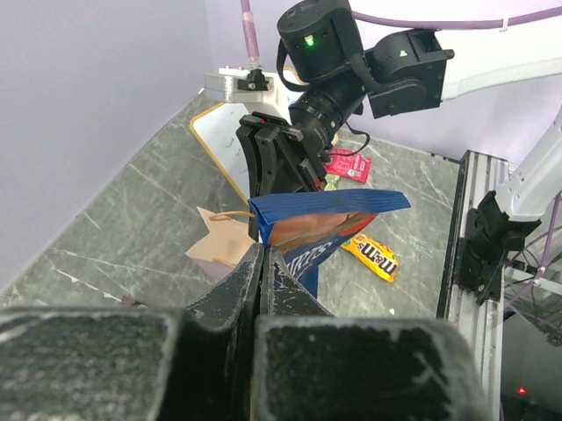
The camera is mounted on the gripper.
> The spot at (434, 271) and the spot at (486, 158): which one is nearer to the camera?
spot at (434, 271)
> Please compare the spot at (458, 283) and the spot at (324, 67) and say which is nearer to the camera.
spot at (324, 67)
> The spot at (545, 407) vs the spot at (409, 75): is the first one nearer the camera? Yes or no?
no
